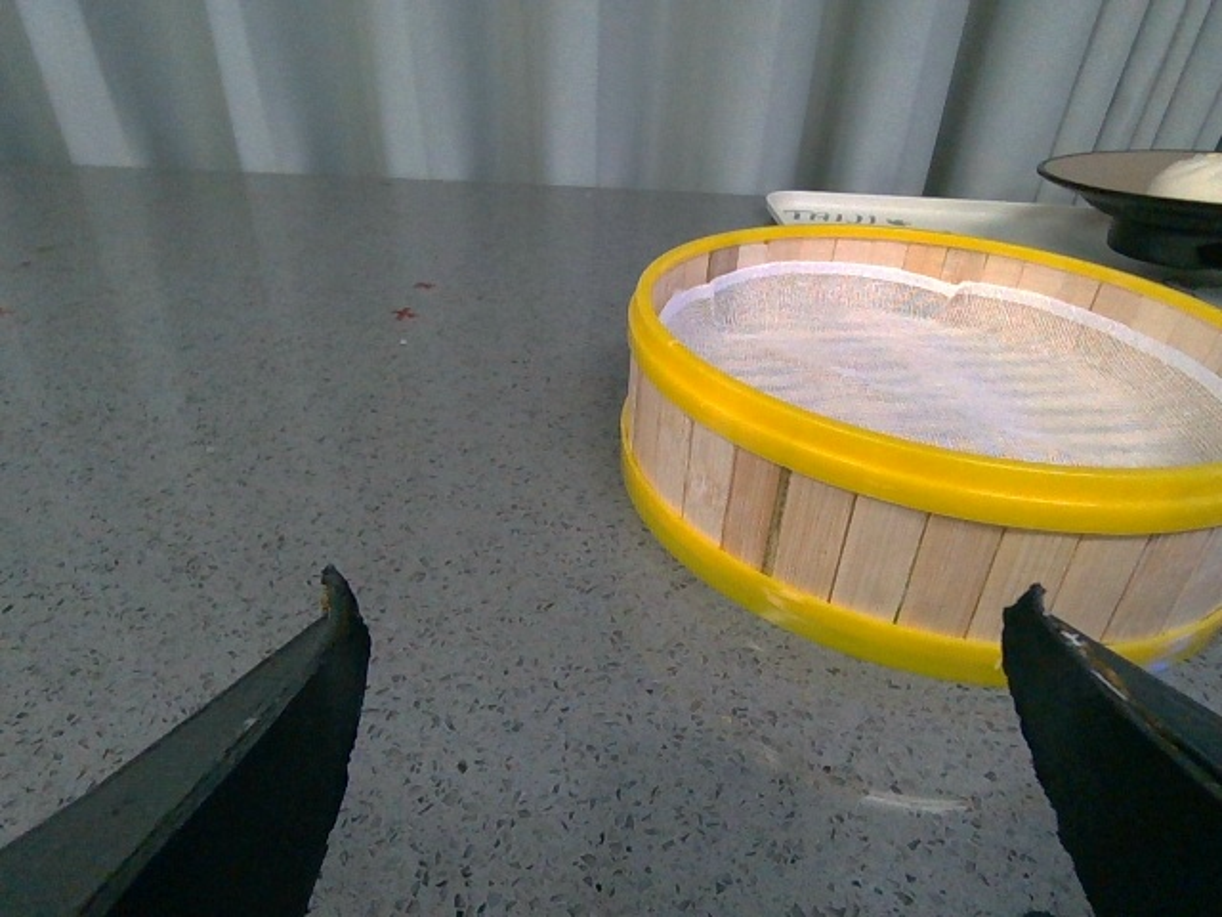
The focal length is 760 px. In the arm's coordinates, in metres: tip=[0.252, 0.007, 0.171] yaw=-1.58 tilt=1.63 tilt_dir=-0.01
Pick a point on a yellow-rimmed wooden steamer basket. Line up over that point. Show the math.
Yellow-rimmed wooden steamer basket: at (884, 545)
Going straight down, the gripper lands: below the image
Gap right in the image ≈ 0.062 m
Gap up in the image ≈ 0.085 m
Image right, in the arm's axes = (cos(yaw), sin(yaw)) = (cos(-1.58), sin(-1.58)) = (-0.009, -1.000)
Image up, in the arm's axes = (-sin(yaw), cos(yaw)) = (1.000, -0.009)
Move = gap right × image right + gap up × image up = 0.062 × (-0.009, -1.000) + 0.085 × (1.000, -0.009) = (0.084, -0.063) m
Target = tip + move = (0.252, 0.007) + (0.084, -0.063) = (0.336, -0.056) m
Distance to move = √(0.084² + (-0.063)²) = 0.105 m
Lined up already (within 0.02 m)? 0.105 ≥ 0.02, so no
